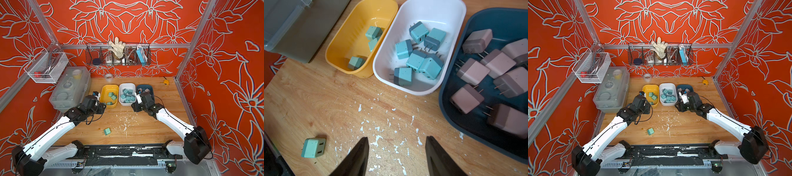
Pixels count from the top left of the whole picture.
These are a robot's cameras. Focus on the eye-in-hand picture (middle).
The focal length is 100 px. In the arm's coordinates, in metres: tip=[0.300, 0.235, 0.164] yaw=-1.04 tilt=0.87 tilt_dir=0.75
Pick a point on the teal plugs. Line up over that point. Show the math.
Teal plugs: at (417, 61)
Going straight down, the gripper lands at: (413, 134)
Error right in the picture ≈ 0.023 m
Error up in the picture ≈ 0.160 m
Picture right, in the arm's axes = (cos(yaw), sin(yaw)) = (cos(-1.04), sin(-1.04)) = (0.506, -0.862)
Picture up, in the arm's axes = (-sin(yaw), cos(yaw)) = (0.862, 0.506)
Move = error right * picture right + error up * picture up = 0.023 * (0.506, -0.862) + 0.160 * (0.862, 0.506) = (0.150, 0.061) m
Goal = tip + move = (0.300, 0.235) + (0.150, 0.061) = (0.450, 0.296) m
Distance to move = sqrt(0.150^2 + 0.061^2) = 0.162 m
Lined up before moving (within 0.02 m)? 0.162 >= 0.02, so no
